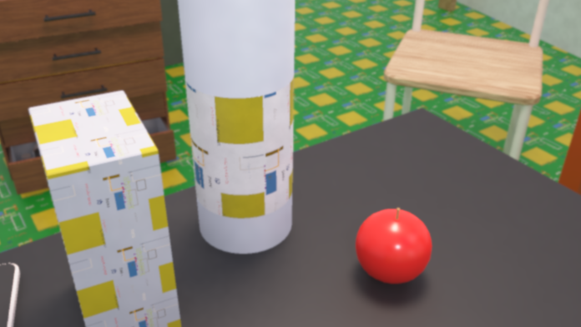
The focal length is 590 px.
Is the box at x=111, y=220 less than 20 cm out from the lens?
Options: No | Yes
No
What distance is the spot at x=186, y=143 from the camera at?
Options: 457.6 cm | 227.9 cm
227.9 cm
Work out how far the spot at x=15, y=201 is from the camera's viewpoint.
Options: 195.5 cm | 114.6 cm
195.5 cm
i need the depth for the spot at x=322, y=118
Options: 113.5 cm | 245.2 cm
245.2 cm
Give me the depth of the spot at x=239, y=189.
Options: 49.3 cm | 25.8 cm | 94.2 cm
49.3 cm
